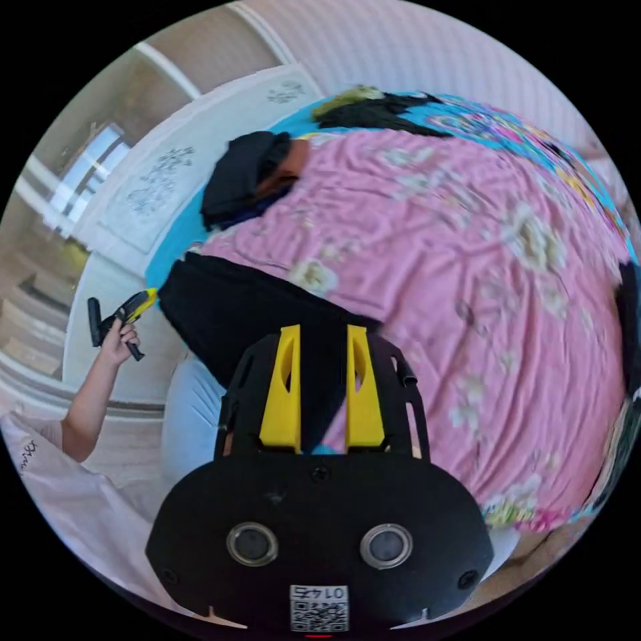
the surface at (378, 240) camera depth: 9.9 in
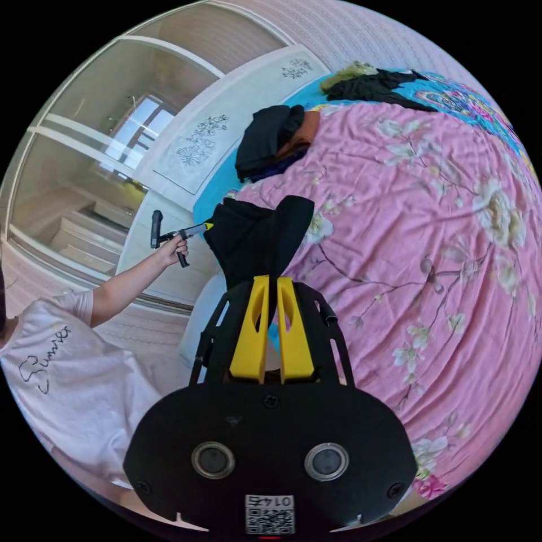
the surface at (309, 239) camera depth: 11.4 in
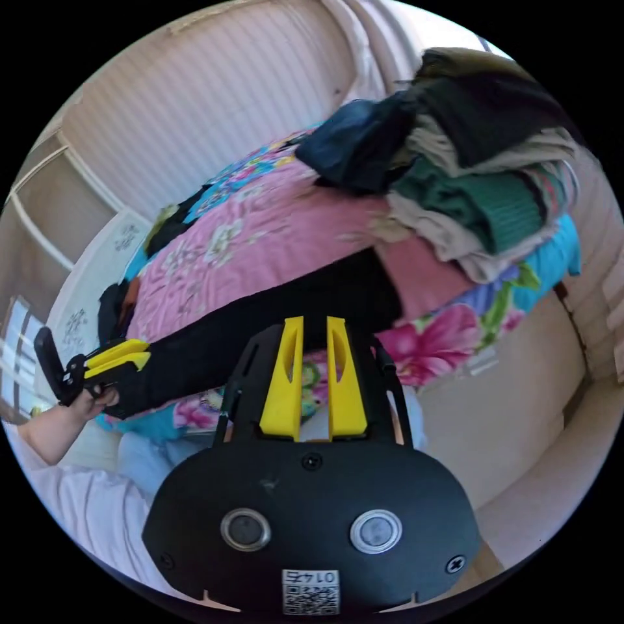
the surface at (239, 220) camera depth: 17.3 in
